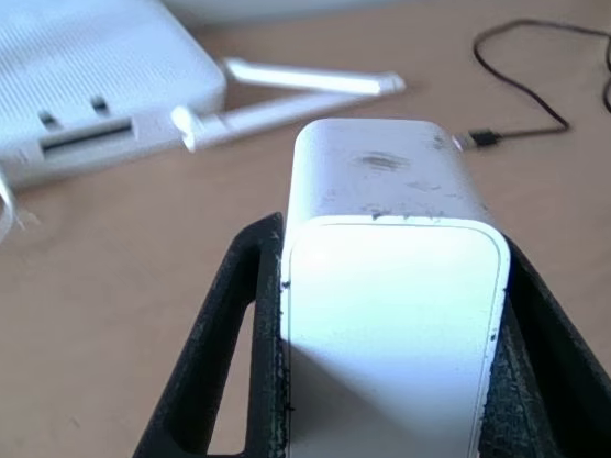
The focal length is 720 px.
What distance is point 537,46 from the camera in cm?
63.7

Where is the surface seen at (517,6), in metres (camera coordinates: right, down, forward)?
(0.200, -0.210, 0.687)

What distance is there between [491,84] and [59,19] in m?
0.33

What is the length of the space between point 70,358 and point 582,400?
0.28 m

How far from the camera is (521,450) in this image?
0.08m

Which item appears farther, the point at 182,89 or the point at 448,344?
the point at 182,89

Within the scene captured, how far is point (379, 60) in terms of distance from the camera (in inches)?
22.73

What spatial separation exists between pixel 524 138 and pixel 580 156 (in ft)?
0.14

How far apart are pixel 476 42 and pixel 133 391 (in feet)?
1.46

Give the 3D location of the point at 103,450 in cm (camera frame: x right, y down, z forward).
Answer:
(-8.4, 9.3, 29.3)

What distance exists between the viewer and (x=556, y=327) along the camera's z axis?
9.8cm

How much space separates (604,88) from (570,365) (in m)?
0.57

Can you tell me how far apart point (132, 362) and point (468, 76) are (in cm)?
38.1

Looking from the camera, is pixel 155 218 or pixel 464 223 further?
pixel 155 218

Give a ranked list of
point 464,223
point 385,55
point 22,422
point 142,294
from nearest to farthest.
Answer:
point 464,223
point 22,422
point 142,294
point 385,55

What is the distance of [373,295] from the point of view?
0.10m

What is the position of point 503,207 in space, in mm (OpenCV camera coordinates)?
(131, -14, 472)

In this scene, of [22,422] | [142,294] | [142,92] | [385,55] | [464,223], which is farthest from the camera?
[385,55]

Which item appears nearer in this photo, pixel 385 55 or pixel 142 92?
pixel 142 92

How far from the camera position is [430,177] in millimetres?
105

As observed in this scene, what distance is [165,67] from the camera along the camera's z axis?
44.6 cm

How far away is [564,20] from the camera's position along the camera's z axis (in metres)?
0.68

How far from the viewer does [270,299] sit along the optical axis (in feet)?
0.34
